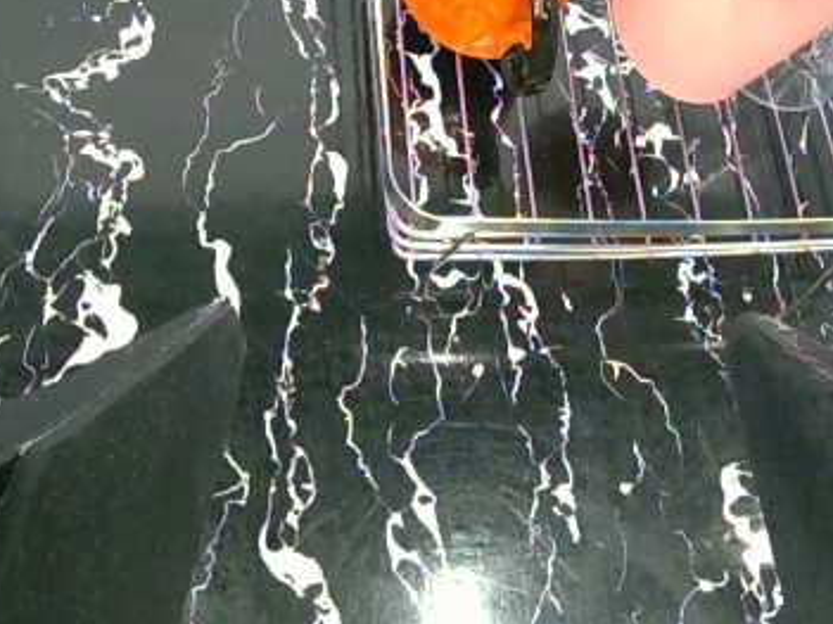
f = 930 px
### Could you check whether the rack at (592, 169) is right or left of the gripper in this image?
Right.

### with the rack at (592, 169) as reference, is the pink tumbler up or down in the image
Up.

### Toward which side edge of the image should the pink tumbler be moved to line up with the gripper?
Left.

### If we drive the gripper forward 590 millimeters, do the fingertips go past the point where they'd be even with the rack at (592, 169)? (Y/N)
Y.

